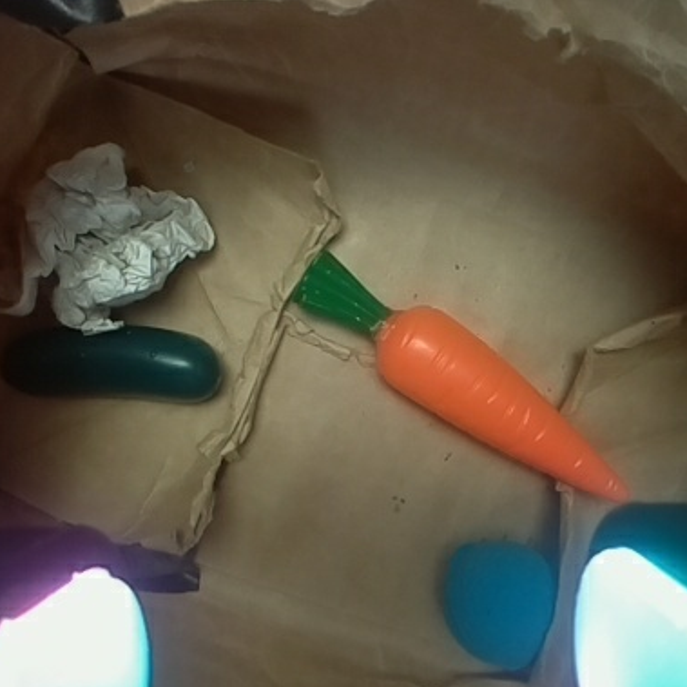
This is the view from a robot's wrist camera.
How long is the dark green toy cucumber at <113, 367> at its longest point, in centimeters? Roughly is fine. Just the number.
7
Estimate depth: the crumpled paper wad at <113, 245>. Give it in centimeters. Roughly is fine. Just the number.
18
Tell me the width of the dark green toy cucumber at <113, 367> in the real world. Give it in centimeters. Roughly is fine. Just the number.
2
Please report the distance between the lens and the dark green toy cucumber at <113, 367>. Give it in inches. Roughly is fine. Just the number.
7
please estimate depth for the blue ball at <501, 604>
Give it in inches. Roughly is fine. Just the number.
7
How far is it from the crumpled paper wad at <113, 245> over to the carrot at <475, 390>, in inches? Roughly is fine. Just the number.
5
